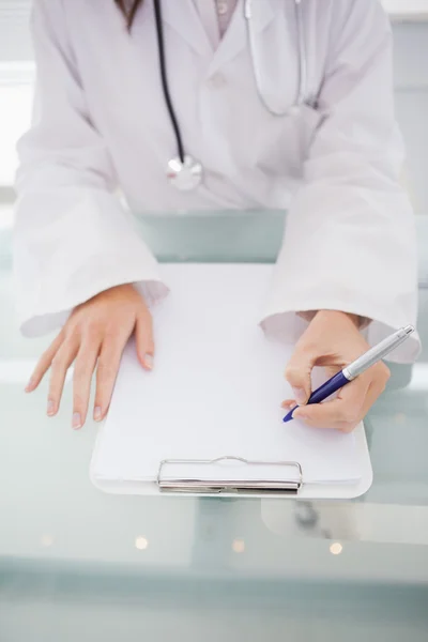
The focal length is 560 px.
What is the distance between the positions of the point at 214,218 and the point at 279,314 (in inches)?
11.4

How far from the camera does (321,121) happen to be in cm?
82

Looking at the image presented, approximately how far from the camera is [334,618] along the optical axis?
42 cm

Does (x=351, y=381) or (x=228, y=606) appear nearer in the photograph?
(x=228, y=606)

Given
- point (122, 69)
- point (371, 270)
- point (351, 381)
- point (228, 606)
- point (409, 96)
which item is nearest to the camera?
point (228, 606)

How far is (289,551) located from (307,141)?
2.04 ft

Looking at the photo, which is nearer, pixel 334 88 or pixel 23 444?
pixel 23 444

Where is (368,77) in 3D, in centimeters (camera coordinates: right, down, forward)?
(21, -33, 75)

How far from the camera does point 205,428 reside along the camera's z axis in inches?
20.2

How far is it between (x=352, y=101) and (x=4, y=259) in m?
0.54

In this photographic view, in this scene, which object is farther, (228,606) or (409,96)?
(409,96)

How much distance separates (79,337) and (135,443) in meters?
0.17

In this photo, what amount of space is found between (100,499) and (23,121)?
3.78ft

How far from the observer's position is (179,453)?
492mm

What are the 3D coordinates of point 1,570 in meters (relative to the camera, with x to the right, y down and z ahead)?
(-0.17, 0.20, 0.46)

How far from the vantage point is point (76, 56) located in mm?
771

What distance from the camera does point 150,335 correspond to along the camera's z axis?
2.00 feet

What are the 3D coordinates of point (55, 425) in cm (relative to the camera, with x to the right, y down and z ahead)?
(-16, 11, 57)

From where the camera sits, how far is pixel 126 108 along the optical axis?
31.4 inches

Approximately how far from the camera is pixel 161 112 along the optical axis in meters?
0.80

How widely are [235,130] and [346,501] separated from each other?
0.56m

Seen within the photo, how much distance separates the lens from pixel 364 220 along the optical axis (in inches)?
27.3

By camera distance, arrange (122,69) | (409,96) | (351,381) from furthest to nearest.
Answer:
(409,96), (122,69), (351,381)
